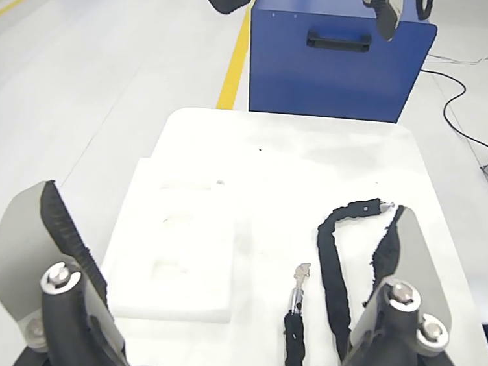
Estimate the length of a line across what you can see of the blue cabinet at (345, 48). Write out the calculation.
Real size ≈ 40.3 cm
Edge pixels: (251, 40), (427, 55)
Size in pixels = √((427 − 251)² + (55 − 40)²) = 177 px
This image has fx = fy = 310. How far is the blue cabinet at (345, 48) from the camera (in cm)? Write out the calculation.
Distance from the camera = focal length × real size ÷ size in pixels = 310 × 40.3 ÷ 177 = 70.6 cm
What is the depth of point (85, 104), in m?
1.871
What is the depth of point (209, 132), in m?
0.745
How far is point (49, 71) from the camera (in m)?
2.144
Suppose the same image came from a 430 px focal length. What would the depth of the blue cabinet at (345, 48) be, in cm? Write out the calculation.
Distance from the camera = focal length × real size ÷ size in pixels = 430 × 40.3 ÷ 177 = 97.9 cm
